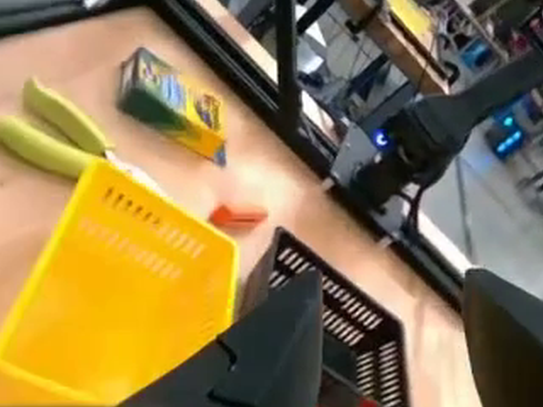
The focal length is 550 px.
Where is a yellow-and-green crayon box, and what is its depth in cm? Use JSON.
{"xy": [167, 100], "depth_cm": 48.9}
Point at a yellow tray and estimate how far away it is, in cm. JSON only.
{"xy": [124, 299], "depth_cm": 35.5}
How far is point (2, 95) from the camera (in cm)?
38.5
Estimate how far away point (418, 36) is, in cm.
198.3
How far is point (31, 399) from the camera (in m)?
0.235
